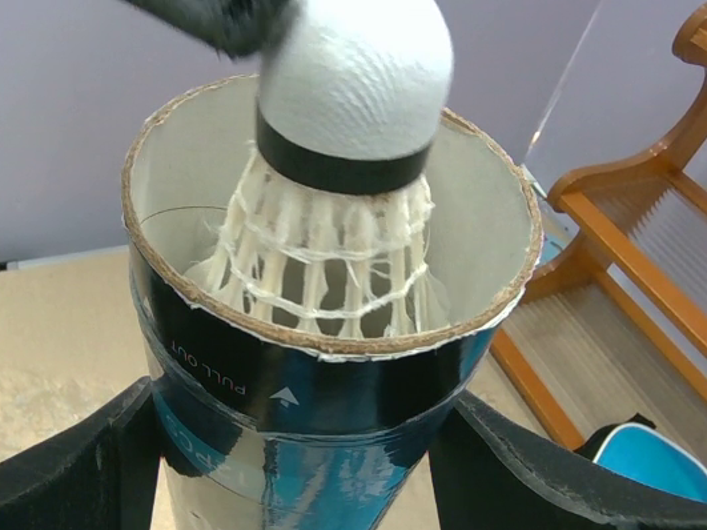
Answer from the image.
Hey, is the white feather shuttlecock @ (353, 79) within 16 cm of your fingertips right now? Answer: yes
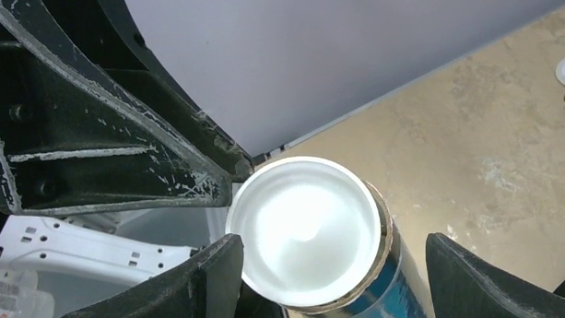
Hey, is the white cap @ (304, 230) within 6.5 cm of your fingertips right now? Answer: yes
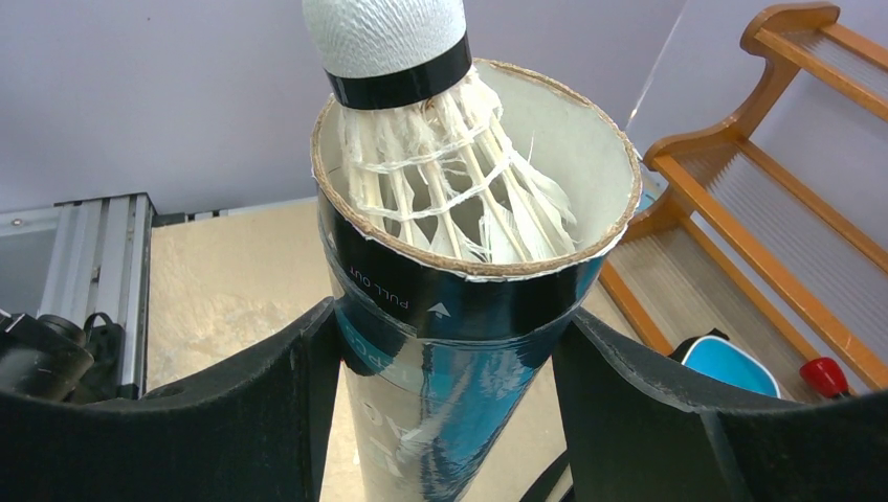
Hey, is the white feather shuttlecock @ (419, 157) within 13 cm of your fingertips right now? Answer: yes
